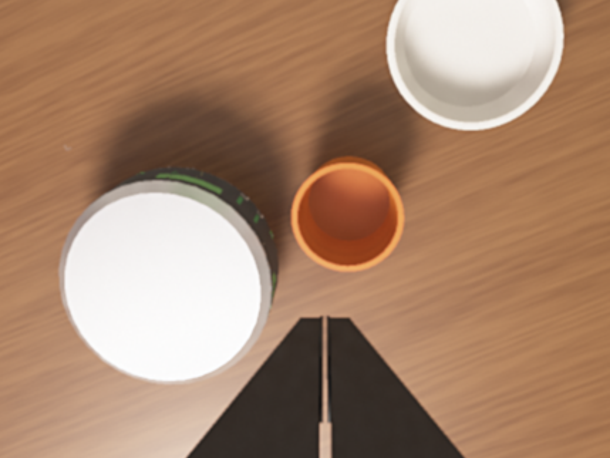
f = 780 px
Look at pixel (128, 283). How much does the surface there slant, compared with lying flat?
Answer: 0°.
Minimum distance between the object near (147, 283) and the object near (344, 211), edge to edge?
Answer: 1.3 cm.
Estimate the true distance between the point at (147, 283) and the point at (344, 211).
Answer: 8.5 cm.
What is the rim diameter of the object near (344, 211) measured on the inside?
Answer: 3.8 cm.
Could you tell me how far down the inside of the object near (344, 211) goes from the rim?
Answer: 2.6 cm.
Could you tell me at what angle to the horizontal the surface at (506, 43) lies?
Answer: 0°.
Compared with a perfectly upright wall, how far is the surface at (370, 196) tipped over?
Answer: 90°.
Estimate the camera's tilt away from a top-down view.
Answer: 16°.
